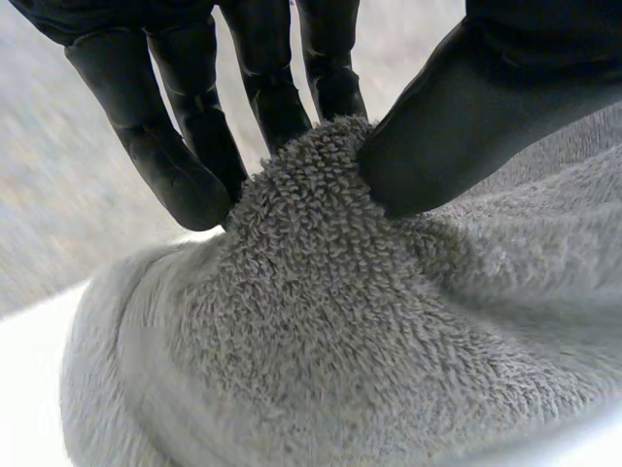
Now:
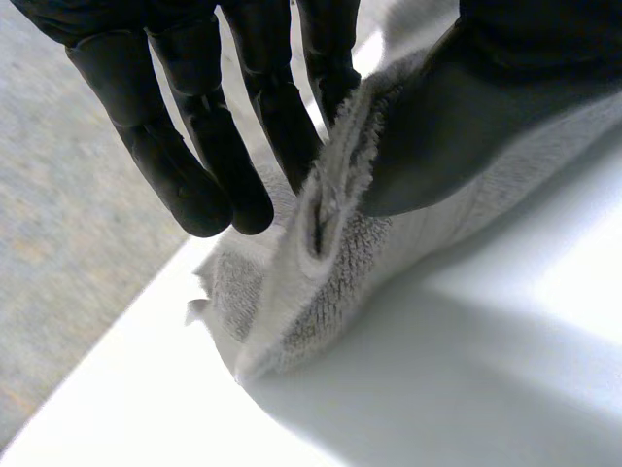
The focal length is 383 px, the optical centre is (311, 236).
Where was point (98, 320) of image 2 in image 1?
[42, 286]
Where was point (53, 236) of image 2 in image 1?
[39, 190]
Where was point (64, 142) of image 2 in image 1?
[93, 109]
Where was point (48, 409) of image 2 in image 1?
out of view
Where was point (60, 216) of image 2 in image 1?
[55, 174]
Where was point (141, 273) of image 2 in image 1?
[106, 259]
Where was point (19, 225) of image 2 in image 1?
[11, 166]
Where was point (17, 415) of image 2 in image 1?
out of view
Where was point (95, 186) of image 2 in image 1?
[103, 160]
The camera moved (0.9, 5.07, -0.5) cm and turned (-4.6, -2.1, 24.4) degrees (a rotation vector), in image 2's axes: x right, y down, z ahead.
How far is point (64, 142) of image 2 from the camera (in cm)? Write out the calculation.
Match in image 1: (93, 109)
Lens distortion: small
Corrected for the turn = (93, 109) rotated by (4.6, 2.1, -24.4) degrees = (68, 178)
Disparity in y = 178 - 142 = 36 px
Pixels from centre = 178 - 236 = -58 px
Depth = (focal length * move down - pixels from centre * move ahead) / disparity = (383 * 5.07 - (-58) * (-0.5)) / 36 = (1941.81 - 29) / 36 = 1912.81 / 36 = 53.1 cm
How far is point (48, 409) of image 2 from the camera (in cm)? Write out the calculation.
Match in image 1: out of view, so can't triangulate
Depth by eye ~ 50.5 cm
